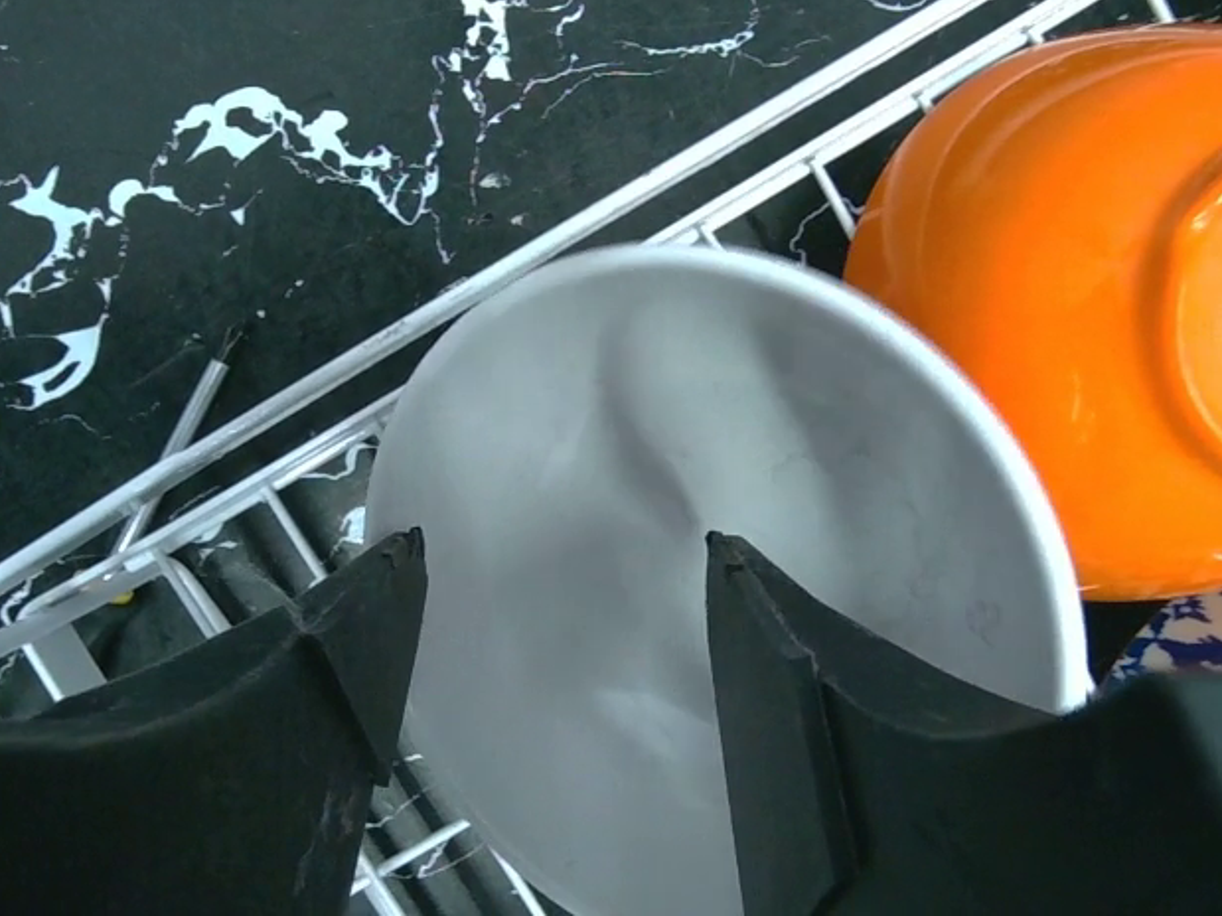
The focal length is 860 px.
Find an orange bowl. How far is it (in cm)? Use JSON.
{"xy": [1145, 235], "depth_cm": 12.6}
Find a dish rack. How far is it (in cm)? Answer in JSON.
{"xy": [1017, 6], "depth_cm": 21.8}
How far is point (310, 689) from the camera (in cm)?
9.1
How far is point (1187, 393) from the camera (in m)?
0.12
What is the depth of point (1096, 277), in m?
0.13
